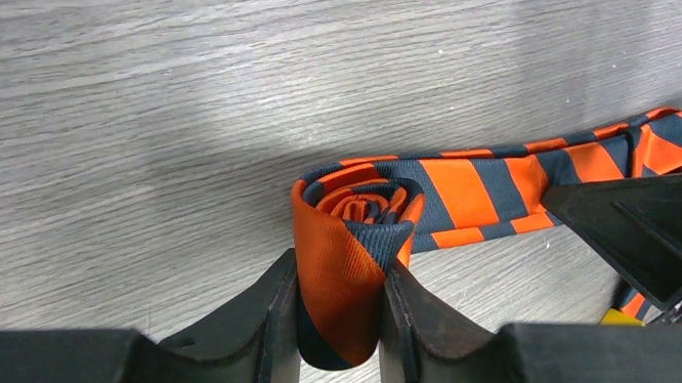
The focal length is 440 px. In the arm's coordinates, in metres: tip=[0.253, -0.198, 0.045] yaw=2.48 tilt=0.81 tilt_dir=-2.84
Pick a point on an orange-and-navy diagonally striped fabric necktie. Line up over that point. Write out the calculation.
Orange-and-navy diagonally striped fabric necktie: pixel (385, 208)
Going straight down, the gripper lands at: (294, 234)
Gap right in the picture ≈ 0.012 m
Gap up in the picture ≈ 0.019 m
Picture right, in the arm's axes = (cos(yaw), sin(yaw)) = (cos(2.48), sin(2.48)) = (-0.789, 0.614)
Picture up, in the arm's axes = (-sin(yaw), cos(yaw)) = (-0.614, -0.789)
Move = gap right · picture right + gap up · picture up = 0.012 · (-0.789, 0.614) + 0.019 · (-0.614, -0.789) = (-0.021, -0.008) m
Target = tip + move = (0.253, -0.198) + (-0.021, -0.008) = (0.232, -0.206) m
Distance to move = √((-0.021)² + (-0.008)²) = 0.022 m
Lined up before moving (within 0.02 m)? 0.022 ≥ 0.02, so no
